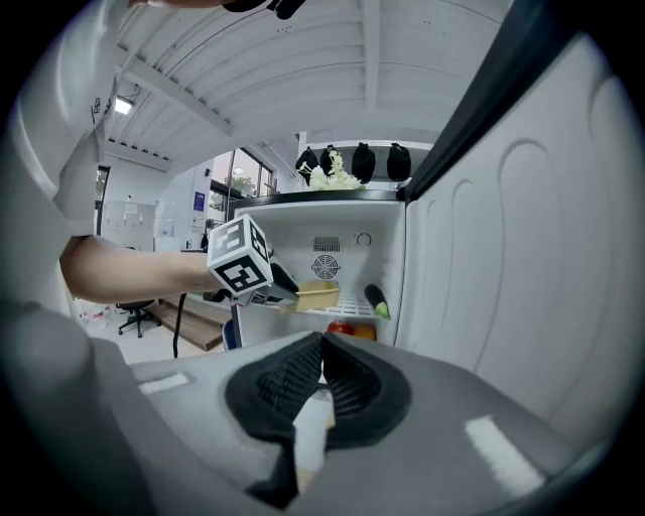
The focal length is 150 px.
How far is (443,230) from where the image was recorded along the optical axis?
0.128 meters

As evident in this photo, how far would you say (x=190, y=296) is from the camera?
2.272 m

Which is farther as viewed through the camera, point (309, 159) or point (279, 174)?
point (279, 174)

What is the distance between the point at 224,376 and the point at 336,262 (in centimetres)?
45.6

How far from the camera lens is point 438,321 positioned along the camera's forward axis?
0.126m

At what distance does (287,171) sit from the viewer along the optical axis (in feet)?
19.471

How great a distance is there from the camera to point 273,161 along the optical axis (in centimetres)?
522.6

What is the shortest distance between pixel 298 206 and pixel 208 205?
431.2 cm

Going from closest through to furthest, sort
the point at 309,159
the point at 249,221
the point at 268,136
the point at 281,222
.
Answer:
1. the point at 249,221
2. the point at 281,222
3. the point at 309,159
4. the point at 268,136

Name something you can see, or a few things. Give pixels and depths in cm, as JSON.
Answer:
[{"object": "container", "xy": [317, 294], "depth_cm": 35.1}]

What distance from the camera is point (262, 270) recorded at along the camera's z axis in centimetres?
18.9

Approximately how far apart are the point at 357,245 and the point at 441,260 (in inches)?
13.84

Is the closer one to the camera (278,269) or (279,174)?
(278,269)

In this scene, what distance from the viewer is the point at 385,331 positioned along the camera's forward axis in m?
0.321

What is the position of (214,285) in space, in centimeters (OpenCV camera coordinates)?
(-16.6, 4.4, 19.9)

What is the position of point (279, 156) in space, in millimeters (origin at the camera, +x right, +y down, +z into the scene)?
(-1666, -3774, 5017)

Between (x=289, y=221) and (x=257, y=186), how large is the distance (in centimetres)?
594.1

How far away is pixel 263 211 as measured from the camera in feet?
1.066
